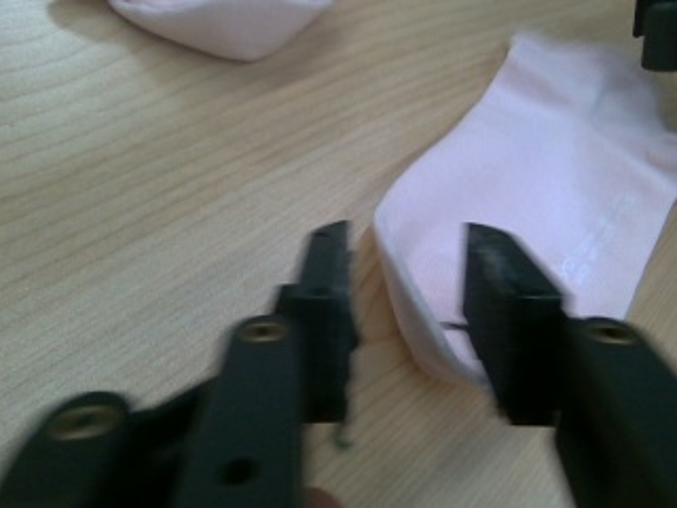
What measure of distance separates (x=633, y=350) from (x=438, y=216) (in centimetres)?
7.4

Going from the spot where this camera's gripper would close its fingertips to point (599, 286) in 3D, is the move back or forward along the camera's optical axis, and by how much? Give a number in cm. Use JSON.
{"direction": "forward", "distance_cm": 2.7}

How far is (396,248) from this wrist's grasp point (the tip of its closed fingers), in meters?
0.009

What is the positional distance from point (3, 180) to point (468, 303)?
11.4cm

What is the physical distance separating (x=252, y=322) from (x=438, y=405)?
6.3 cm

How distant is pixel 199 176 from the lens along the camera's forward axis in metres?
0.130

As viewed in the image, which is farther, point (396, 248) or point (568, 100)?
point (568, 100)

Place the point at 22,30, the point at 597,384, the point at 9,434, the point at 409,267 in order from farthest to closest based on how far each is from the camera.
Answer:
1. the point at 22,30
2. the point at 409,267
3. the point at 9,434
4. the point at 597,384

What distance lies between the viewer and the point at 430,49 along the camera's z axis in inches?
7.30

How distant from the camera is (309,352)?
0.249 ft

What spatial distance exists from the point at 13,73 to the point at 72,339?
0.081 m

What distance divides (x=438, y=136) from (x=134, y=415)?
0.134 metres

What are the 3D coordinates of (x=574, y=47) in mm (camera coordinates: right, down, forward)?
(113, -99, 214)

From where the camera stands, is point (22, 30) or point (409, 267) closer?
point (409, 267)

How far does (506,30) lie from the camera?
8.20 inches

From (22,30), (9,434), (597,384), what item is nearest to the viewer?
(597,384)

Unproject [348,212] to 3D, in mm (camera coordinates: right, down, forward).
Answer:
(3, -12, 136)

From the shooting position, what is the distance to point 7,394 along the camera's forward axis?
95 millimetres

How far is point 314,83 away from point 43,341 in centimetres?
11.1

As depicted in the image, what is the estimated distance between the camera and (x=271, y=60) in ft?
0.520

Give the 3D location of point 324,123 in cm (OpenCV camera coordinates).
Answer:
(-0.4, -4.3, 15.1)

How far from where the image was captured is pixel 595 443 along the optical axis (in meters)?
0.060

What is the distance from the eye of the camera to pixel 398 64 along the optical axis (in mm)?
176

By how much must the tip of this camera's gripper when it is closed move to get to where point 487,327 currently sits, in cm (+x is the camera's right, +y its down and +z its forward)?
(1.2, 0.6, -2.8)

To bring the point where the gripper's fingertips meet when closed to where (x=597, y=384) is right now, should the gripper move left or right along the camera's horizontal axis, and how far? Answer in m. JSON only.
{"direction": "right", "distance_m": 0.019}

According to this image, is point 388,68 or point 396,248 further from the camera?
point 388,68

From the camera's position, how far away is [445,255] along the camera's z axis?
12.5 centimetres
